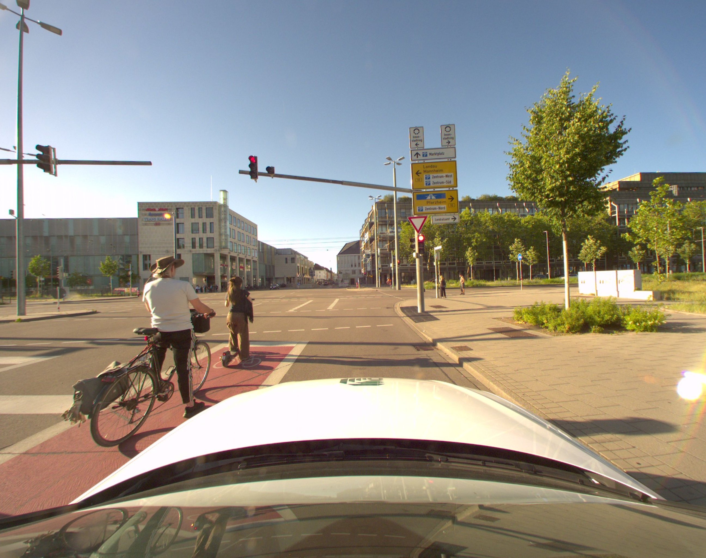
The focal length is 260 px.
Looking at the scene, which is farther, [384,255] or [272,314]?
[384,255]

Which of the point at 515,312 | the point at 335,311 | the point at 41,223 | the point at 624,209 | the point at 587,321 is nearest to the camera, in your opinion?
the point at 587,321

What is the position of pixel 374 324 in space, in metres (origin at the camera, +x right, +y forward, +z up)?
(0.53, 8.70, -1.51)

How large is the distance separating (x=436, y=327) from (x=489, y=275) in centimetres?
7300

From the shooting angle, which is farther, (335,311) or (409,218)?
(335,311)

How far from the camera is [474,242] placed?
5583cm

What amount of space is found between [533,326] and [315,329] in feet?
19.9

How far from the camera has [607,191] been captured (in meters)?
6.88

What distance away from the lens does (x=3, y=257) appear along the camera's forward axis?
190 ft

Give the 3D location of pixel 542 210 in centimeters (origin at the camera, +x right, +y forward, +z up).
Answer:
(527, 753, 188)

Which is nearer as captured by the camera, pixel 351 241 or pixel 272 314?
pixel 272 314

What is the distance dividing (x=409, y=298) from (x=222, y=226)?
57672 millimetres

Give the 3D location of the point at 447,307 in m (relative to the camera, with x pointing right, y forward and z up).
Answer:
(4.30, 12.66, -1.41)

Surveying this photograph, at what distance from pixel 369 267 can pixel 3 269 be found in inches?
3199

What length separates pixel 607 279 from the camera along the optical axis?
47.8 ft

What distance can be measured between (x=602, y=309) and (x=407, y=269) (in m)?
61.1

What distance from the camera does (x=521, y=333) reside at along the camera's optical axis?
6.27 meters

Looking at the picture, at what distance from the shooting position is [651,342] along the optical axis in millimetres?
4937

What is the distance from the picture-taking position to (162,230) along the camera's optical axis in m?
60.7

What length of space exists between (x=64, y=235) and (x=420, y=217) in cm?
8386

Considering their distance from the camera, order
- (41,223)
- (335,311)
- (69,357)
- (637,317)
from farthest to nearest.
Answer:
(41,223) → (335,311) → (637,317) → (69,357)

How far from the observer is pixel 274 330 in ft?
26.0

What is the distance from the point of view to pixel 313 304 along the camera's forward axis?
16.1m
